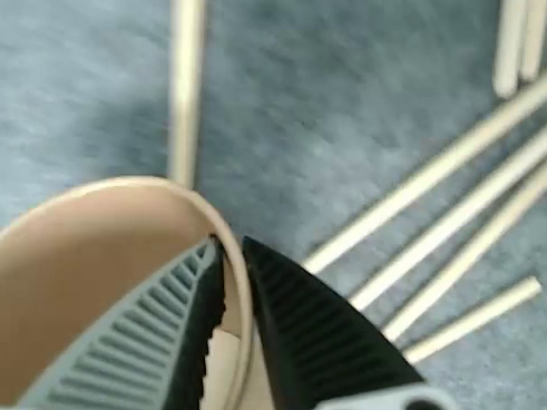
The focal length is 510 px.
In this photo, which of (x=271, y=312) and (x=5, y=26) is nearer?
(x=271, y=312)

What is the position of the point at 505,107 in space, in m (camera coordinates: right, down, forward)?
(0.079, -0.033, 0.173)

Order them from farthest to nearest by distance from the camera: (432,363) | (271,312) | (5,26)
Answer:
(432,363)
(5,26)
(271,312)

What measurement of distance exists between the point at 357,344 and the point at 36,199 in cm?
14.6

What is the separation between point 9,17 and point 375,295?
0.169 m

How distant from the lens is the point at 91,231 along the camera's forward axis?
0.165m

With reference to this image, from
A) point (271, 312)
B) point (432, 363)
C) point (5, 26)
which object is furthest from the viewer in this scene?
point (432, 363)

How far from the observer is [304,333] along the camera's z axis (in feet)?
0.323

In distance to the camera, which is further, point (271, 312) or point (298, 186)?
point (298, 186)

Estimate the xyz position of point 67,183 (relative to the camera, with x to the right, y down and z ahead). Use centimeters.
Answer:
(-7.8, -0.8, 19.0)

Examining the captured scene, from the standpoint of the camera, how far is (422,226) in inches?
8.03

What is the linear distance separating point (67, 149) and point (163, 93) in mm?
42

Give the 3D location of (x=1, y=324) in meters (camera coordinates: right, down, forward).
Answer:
(-0.082, 0.036, 0.154)

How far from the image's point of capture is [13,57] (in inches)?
6.33

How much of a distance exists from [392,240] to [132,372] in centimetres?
14.0

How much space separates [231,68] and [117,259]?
2.96 inches

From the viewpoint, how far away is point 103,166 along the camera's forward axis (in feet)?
0.616

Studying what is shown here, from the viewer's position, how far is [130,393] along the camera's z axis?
0.084 m

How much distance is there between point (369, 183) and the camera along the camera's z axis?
0.196 metres

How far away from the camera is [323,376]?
88mm

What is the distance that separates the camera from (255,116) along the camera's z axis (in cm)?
17.4

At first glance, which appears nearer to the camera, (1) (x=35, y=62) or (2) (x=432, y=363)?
(1) (x=35, y=62)

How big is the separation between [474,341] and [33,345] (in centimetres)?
18.5
